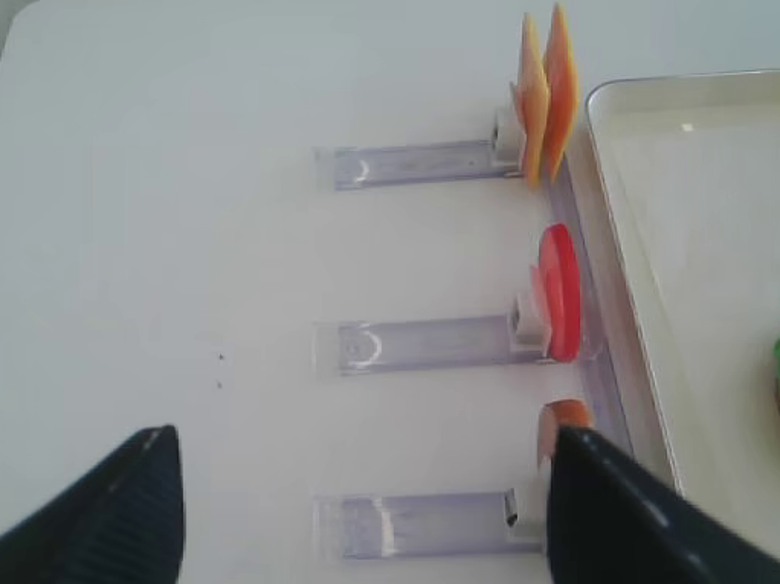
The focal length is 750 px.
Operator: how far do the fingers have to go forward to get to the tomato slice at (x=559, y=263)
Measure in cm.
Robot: Depth-wise, along the approach, the tomato slice at (x=559, y=263) lies in front of the fingers by 27.9 cm.
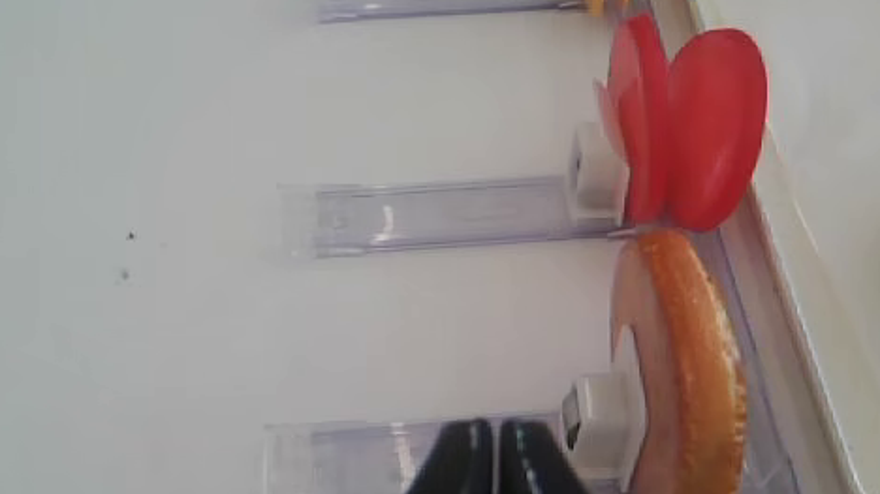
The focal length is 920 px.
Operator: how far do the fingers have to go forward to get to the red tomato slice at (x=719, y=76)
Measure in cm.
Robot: Depth-wise, along the approach, the red tomato slice at (x=719, y=76) lies in front of the fingers by 23.8 cm.
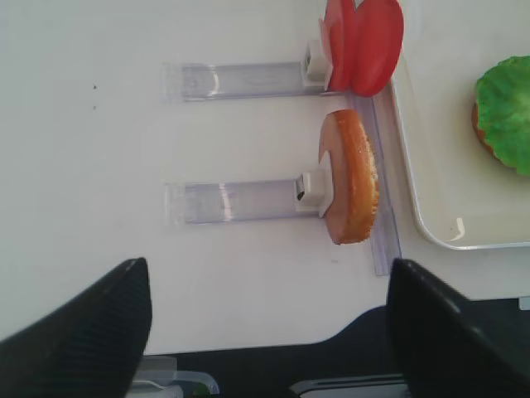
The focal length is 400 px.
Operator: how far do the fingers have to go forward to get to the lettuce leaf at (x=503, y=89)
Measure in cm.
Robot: Depth-wise, along the approach, the lettuce leaf at (x=503, y=89) lies in front of the fingers by 25.6 cm.
